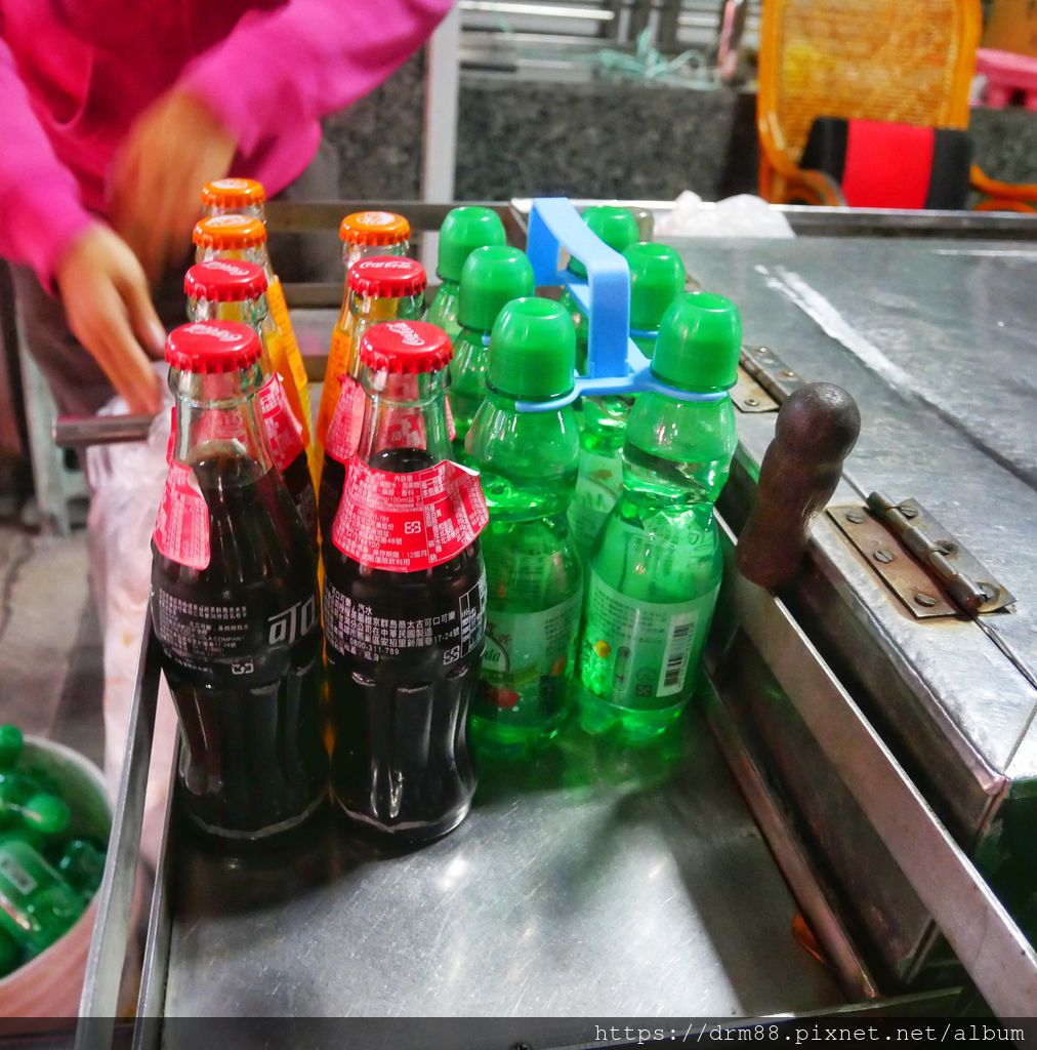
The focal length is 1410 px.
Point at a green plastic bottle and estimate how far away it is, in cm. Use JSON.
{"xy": [527, 528], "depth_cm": 55.2}
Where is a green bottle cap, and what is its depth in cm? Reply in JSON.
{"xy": [532, 351], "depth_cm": 49.7}
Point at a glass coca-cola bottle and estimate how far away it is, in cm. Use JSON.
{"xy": [404, 598], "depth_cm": 48.4}
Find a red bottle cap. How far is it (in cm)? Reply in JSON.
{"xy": [212, 348], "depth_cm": 46.1}
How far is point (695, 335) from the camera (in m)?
0.500
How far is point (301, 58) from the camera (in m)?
0.748
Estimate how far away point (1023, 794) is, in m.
0.431
